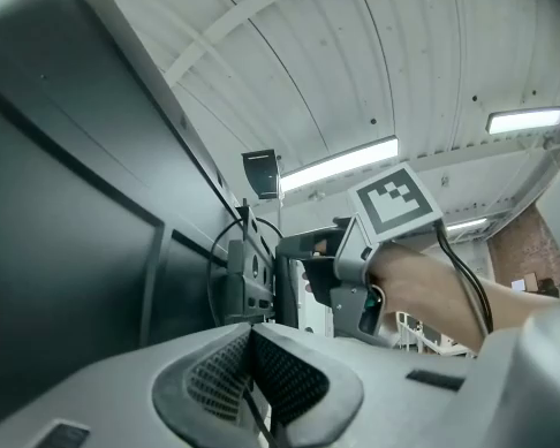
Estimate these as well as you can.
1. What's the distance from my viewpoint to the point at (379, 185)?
Roughly 15.8 centimeters.
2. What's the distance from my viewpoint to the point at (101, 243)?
Roughly 8.8 centimeters.
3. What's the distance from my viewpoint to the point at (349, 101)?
Roughly 134.9 centimeters.
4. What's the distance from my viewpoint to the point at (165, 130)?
Roughly 18.4 centimeters.
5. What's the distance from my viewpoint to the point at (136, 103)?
Roughly 13.0 centimeters.
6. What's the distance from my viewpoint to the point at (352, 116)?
Roughly 148.1 centimeters.
